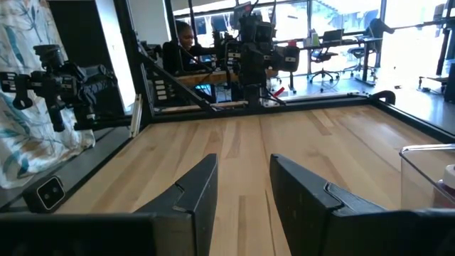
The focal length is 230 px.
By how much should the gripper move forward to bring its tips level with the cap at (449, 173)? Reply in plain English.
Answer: Only counting the approach direction, the cap at (449, 173) is forward of the fingertip plane by 9.4 centimeters.
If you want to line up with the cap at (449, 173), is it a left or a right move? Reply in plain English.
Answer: To line up with the cap at (449, 173), the gripper must shift right.
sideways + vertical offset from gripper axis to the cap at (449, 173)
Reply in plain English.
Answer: The alignment correction needed for the cap at (449, 173) in the end effector's frame is 20.2 centimeters right and 6.2 centimeters down.
